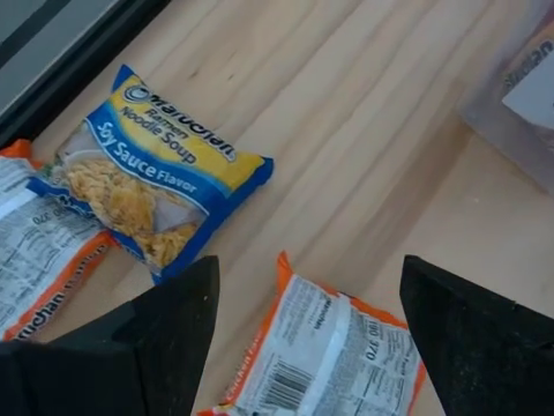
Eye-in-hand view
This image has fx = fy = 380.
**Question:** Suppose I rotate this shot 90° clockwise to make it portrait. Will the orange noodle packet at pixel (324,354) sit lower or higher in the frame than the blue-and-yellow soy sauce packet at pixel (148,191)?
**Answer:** Lower.

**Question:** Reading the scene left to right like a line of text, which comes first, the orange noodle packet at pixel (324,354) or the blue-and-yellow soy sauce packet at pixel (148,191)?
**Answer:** The blue-and-yellow soy sauce packet.

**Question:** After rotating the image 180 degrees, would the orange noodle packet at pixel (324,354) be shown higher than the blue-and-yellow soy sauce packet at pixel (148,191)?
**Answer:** Yes.

